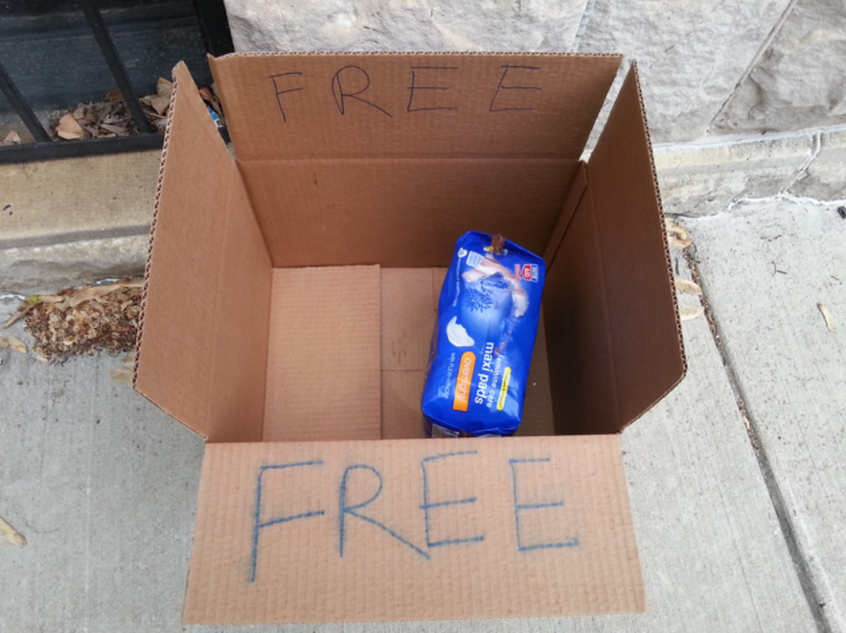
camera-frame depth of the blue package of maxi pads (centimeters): 92.9
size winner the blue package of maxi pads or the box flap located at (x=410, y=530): box flap
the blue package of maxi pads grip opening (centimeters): 11.3
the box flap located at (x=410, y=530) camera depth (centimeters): 71.5
